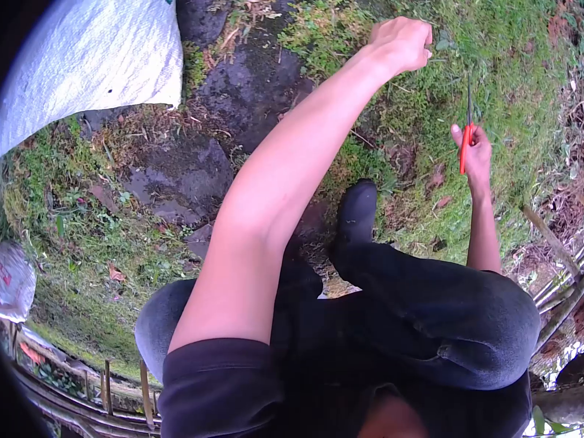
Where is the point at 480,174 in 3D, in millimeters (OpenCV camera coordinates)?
(325, -83, 285)

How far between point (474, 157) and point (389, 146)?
0.634 feet

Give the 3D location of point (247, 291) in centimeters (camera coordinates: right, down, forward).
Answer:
(-3.4, 5.3, 15.8)

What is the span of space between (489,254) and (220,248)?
427mm

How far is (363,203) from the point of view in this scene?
17.99 inches

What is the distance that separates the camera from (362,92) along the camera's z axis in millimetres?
197

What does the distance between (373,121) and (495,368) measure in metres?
0.446

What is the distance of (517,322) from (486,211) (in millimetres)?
260

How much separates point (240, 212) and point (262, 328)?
0.094m

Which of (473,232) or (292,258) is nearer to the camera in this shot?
(473,232)

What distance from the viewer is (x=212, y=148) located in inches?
13.51

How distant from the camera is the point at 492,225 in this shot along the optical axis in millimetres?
284

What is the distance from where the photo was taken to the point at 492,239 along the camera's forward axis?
0.284 meters

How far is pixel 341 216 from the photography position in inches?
19.01

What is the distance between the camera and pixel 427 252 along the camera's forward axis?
79.3cm

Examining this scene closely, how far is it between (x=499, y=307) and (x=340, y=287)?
0.633m

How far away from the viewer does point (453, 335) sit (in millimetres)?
151

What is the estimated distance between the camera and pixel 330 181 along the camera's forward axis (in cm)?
44.2

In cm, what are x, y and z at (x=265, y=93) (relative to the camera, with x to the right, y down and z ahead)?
(-4.6, -19.0, 30.3)
